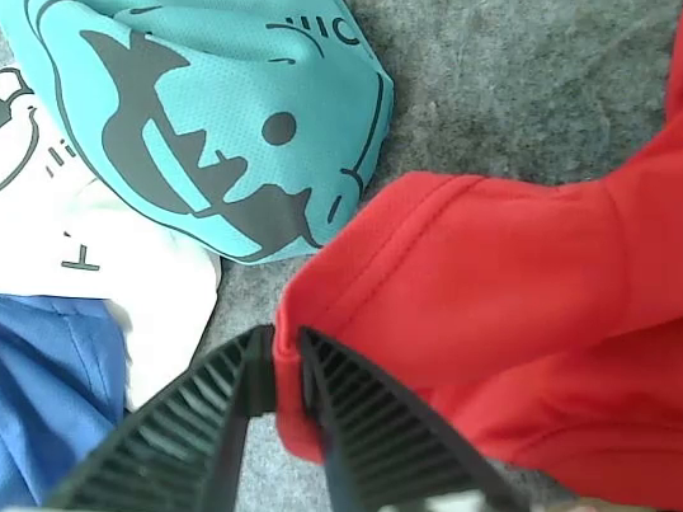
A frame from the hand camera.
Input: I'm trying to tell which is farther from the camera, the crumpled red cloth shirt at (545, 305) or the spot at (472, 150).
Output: spot at (472, 150)
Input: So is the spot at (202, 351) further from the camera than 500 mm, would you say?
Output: No
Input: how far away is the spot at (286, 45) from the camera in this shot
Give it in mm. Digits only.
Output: 172
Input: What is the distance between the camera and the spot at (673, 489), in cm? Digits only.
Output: 18.2
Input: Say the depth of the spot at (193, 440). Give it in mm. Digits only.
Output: 94
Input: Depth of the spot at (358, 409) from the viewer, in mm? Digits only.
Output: 101
